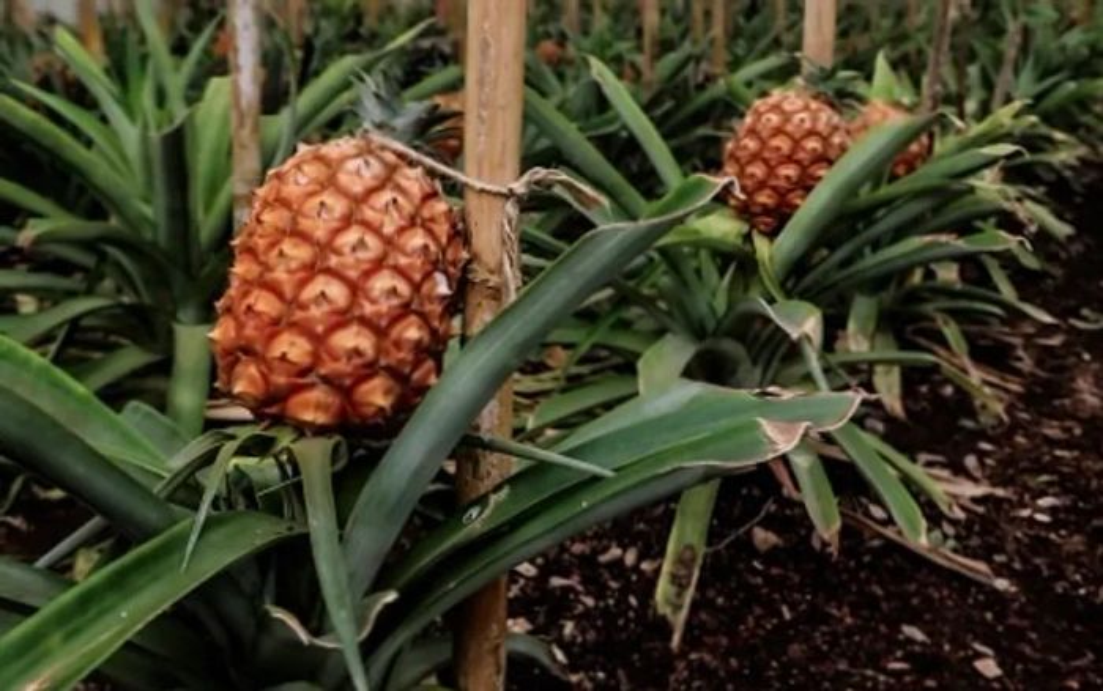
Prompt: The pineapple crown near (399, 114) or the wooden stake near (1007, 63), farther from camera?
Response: The wooden stake.

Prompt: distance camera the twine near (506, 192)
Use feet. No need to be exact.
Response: 4ft.

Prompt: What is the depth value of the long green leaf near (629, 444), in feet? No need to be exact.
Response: 4ft.

